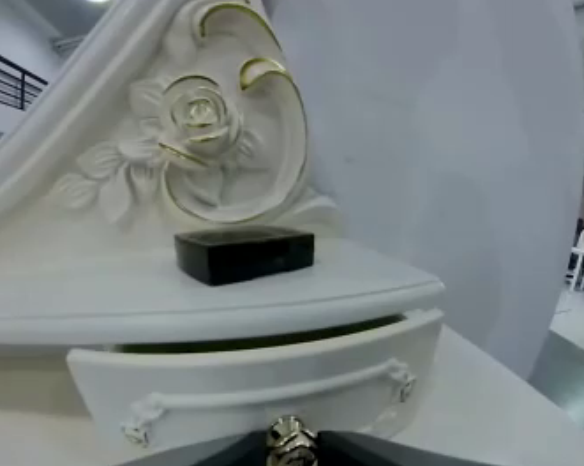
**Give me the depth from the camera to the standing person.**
No standing person visible.

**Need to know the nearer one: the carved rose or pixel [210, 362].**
Pixel [210, 362].

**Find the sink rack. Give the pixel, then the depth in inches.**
No sink rack visible.

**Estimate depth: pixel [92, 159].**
7.5 in.

